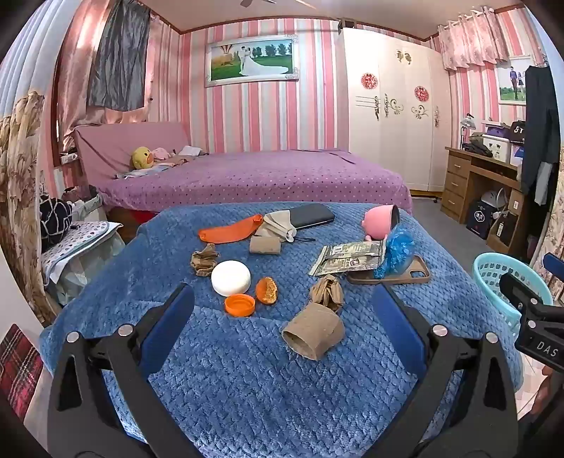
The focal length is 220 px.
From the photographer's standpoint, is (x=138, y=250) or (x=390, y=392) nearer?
(x=390, y=392)

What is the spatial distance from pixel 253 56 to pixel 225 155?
1567 mm

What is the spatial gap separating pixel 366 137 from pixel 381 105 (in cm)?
46.4

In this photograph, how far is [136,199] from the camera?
1.17 meters

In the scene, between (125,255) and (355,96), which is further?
(355,96)

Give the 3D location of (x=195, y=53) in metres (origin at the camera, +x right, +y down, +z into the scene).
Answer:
(-1.296, -2.567, 2.315)

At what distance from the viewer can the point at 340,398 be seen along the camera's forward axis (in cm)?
15.5

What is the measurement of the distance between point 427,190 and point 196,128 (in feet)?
11.14

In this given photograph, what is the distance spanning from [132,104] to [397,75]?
9.722 feet

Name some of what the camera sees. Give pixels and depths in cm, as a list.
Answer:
- crumpled brown paper [326,293]: 26.0 cm
- crumpled blue plastic bag [396,254]: 30.7 cm
- orange cap [239,304]: 27.6 cm
- empty foil wrapper [348,259]: 34.1 cm
- blue blanket [246,380]: 17.9 cm
- flattened cardboard tube [313,334]: 19.7 cm

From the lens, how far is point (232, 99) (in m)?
2.67

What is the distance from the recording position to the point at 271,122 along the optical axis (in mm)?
2811

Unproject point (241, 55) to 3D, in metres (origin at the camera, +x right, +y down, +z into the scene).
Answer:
(-0.573, -2.390, 2.372)

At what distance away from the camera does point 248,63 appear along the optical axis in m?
2.43

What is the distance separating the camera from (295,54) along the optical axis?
2358mm

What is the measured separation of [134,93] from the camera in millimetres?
1477

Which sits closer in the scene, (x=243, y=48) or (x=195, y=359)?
(x=195, y=359)

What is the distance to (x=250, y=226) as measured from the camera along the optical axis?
479mm
